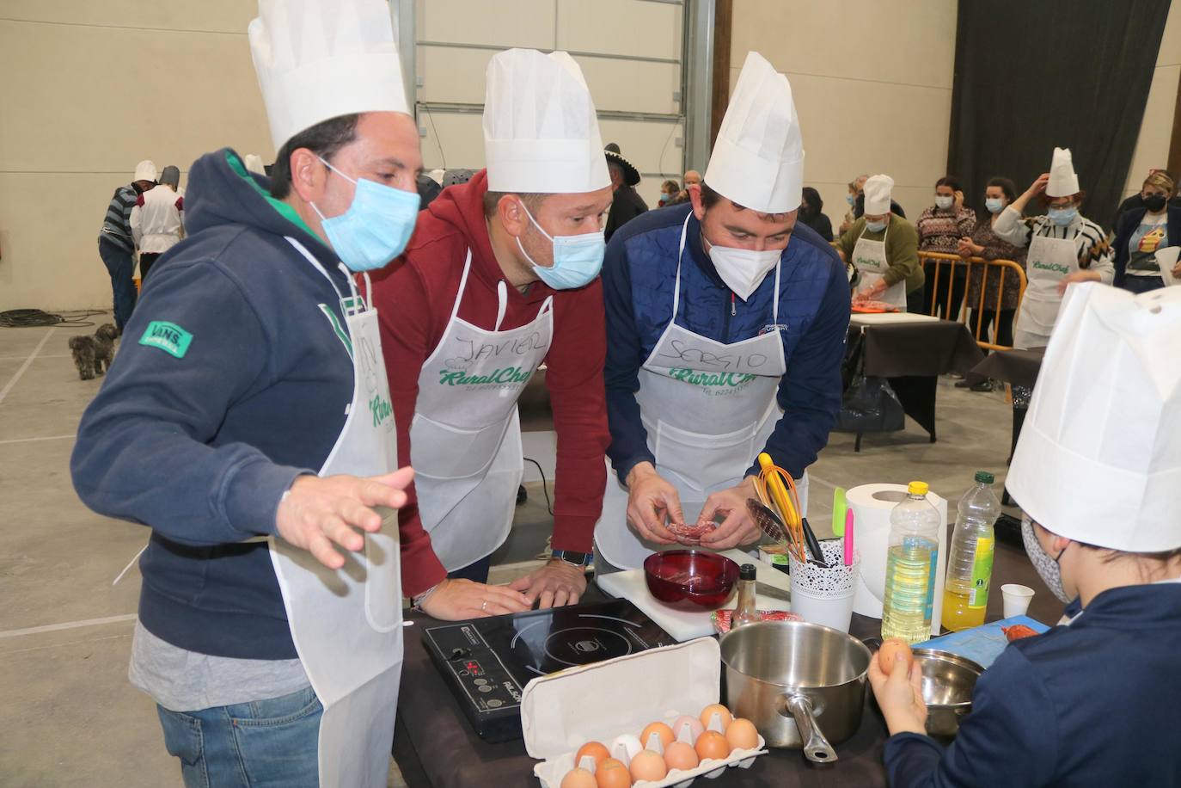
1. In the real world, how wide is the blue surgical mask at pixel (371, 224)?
approximately 15.8 cm
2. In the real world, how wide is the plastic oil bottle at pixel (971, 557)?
approximately 6.7 cm
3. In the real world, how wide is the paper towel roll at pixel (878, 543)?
approximately 13.1 cm
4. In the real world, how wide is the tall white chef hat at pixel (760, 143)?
approximately 16.2 cm
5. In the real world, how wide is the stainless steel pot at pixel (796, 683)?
approximately 16.2 cm
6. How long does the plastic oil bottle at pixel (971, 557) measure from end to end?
approximately 24.3 cm
